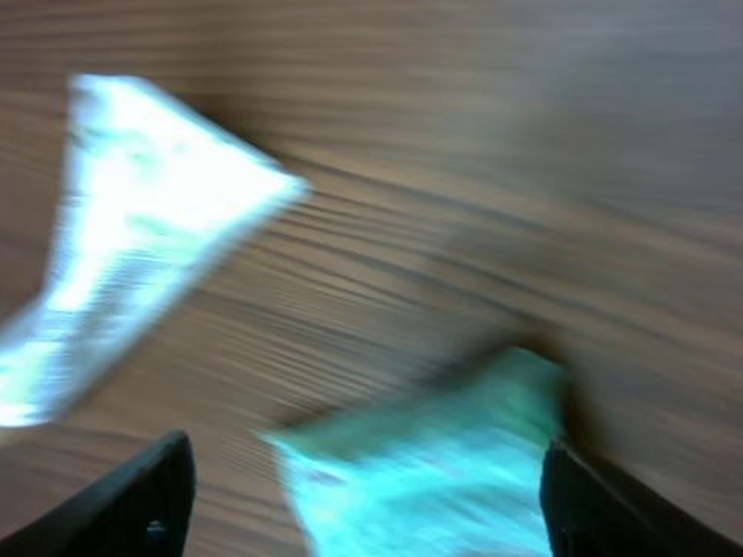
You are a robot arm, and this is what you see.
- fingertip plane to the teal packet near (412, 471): 65 millimetres
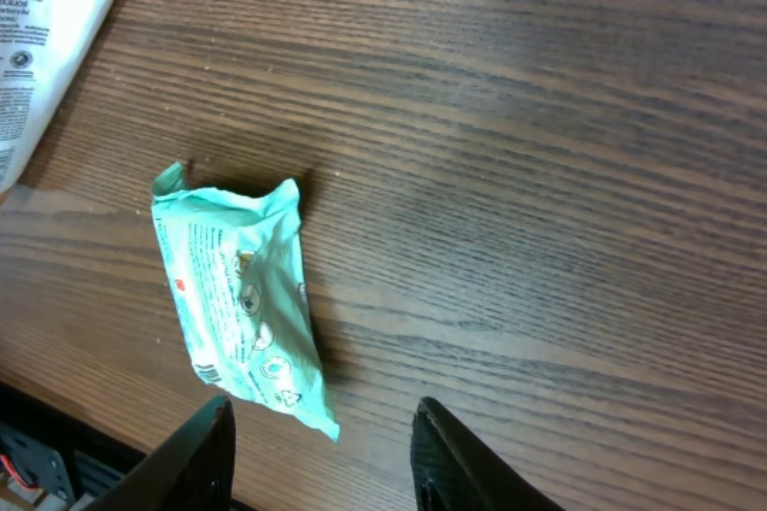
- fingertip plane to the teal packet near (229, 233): 80 millimetres
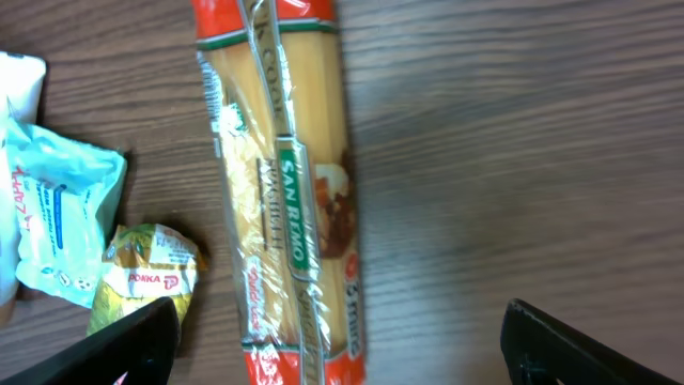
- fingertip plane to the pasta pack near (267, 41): 109 millimetres
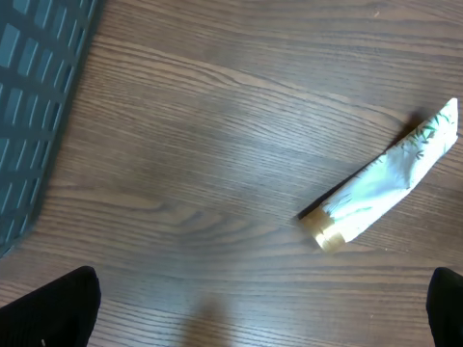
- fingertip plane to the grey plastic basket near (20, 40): 149 millimetres
